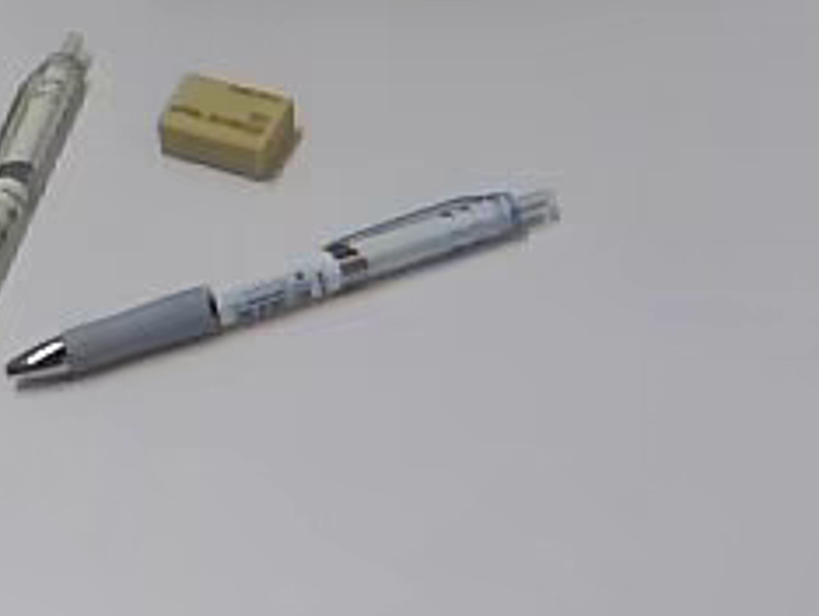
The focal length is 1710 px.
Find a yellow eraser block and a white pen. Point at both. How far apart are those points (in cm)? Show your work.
Yellow eraser block: at (218, 124), depth: about 44.9 cm
White pen: at (47, 99), depth: about 46.5 cm
Difference in the image plane: about 4.7 cm
Depth difference = 46.5 - 44.9 = 1.6 cm
Total distance = sqrt(difference in the image plane^2 + depth difference^2) = sqrt(4.7^2 + 1.6^2) = 5.0 cm
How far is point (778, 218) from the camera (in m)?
0.43
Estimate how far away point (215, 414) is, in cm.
41.0
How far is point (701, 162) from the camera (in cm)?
44.1
